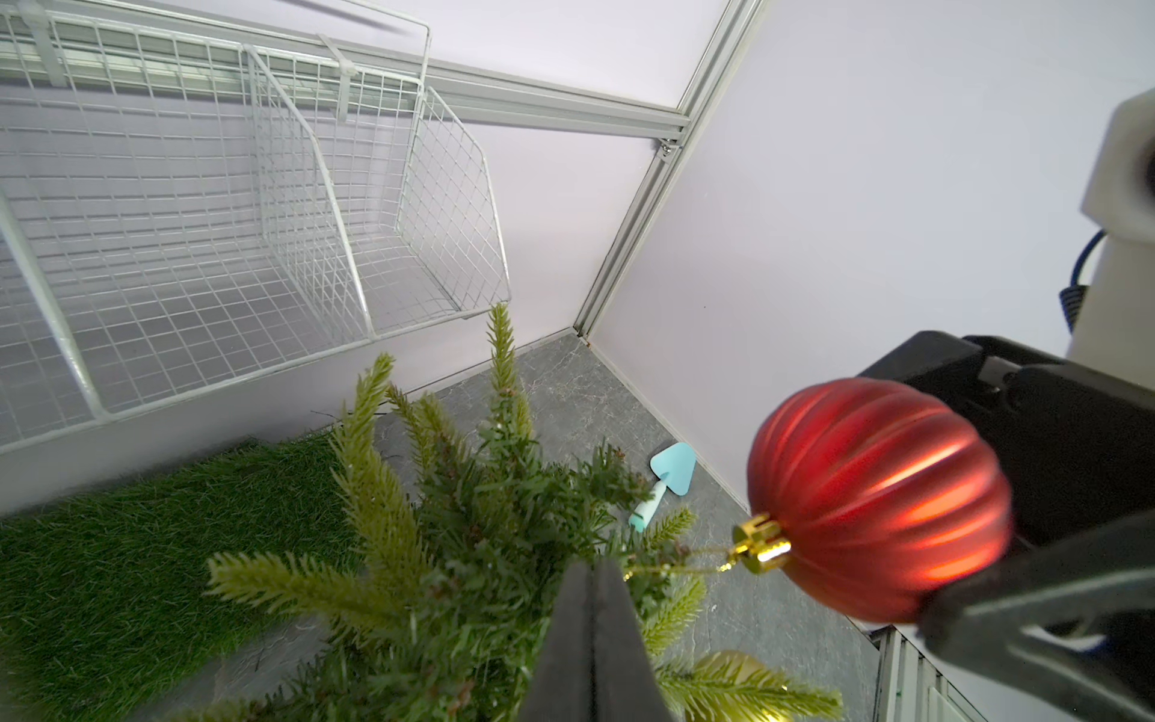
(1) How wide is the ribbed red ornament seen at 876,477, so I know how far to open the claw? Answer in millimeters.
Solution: 48 millimeters
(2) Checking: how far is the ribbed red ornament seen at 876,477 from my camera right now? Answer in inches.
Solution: 3 inches
